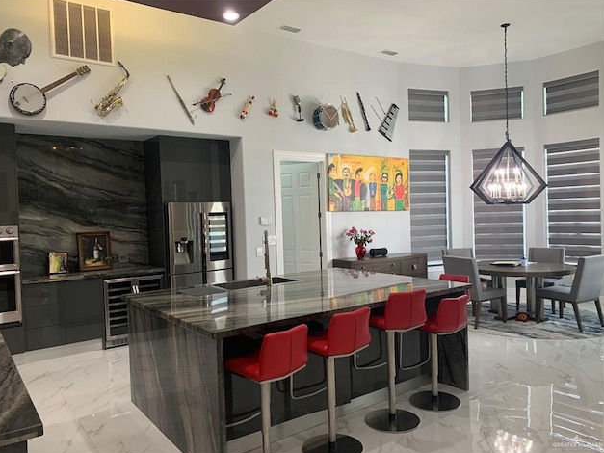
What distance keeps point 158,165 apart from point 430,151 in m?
4.61

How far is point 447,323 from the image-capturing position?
3572 mm

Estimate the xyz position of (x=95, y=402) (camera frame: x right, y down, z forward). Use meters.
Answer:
(-1.69, 1.44, 3.97)

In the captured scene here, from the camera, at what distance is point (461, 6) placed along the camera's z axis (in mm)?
5677

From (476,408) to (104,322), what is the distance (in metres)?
3.93

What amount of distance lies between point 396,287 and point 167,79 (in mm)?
3513

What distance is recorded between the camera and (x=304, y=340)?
2818 mm

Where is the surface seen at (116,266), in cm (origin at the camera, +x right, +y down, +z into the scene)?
(-235, 50, 611)

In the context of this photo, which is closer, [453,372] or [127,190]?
[453,372]

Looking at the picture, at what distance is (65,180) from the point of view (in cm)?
580

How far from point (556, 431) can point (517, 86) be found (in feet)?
20.9

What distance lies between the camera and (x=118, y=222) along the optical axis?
6149 millimetres

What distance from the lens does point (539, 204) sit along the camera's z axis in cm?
800

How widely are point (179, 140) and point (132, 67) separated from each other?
102 cm

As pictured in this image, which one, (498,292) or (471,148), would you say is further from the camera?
(471,148)

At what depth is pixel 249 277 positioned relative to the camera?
621cm

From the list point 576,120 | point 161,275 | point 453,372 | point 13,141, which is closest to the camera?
point 453,372

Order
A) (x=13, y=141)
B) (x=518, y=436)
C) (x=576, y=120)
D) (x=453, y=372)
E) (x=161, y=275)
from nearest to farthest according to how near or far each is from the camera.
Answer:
(x=518, y=436), (x=453, y=372), (x=13, y=141), (x=161, y=275), (x=576, y=120)

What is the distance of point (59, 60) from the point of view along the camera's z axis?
4.79 m

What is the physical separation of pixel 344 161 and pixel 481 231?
2.99 metres

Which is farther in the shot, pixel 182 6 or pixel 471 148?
pixel 471 148

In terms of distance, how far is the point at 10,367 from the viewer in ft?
6.17

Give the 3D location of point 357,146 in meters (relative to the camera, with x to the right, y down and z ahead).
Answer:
(0.84, -1.19, 7.29)
